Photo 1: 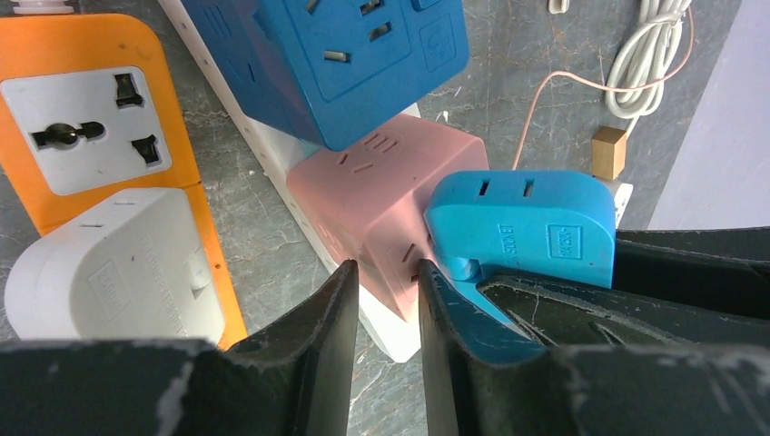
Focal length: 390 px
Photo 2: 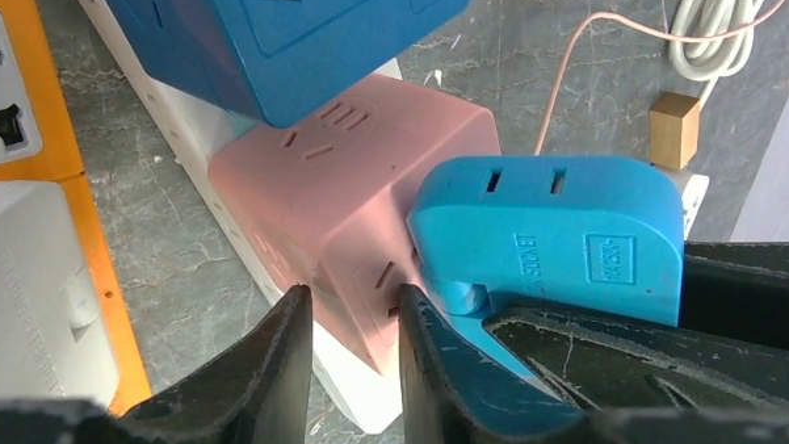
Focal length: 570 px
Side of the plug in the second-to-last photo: right.
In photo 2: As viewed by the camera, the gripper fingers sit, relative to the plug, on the left.
